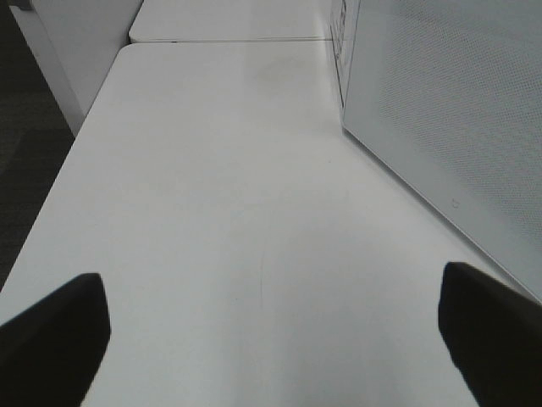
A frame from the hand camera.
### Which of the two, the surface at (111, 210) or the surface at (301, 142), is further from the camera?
the surface at (301, 142)

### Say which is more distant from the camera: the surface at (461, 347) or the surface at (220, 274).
the surface at (220, 274)

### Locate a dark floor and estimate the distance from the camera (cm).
(25, 127), 187.7 centimeters

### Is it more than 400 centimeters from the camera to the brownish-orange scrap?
I don't see a brownish-orange scrap.

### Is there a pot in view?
nope

